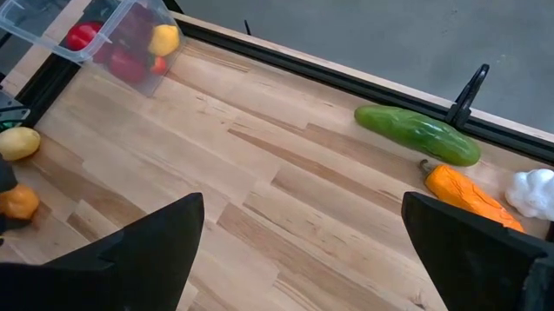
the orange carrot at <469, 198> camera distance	32.5cm
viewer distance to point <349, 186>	39.5cm
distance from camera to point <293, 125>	44.8cm
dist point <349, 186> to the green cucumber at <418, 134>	11.4cm
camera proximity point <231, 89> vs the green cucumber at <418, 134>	the green cucumber at <418, 134>
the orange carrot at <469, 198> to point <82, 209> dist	58.8cm
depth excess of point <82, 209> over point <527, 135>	14.4cm
